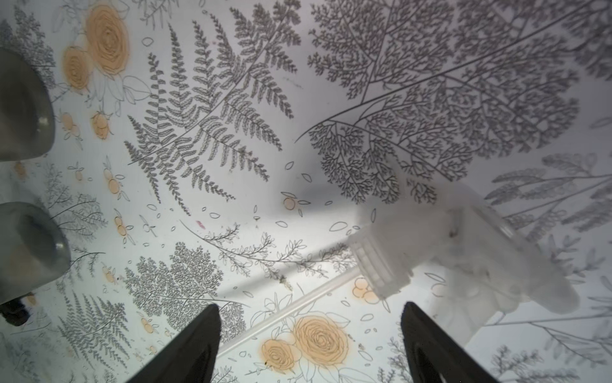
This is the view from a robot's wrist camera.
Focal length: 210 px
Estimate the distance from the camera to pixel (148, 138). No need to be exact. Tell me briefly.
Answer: Somewhere near 15 cm.
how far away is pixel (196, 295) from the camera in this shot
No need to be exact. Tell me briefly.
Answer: 18 cm or so.
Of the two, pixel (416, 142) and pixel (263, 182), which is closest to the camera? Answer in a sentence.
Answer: Pixel (416, 142) sits closer.
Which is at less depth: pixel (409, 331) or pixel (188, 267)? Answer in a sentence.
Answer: Pixel (409, 331) is in front.
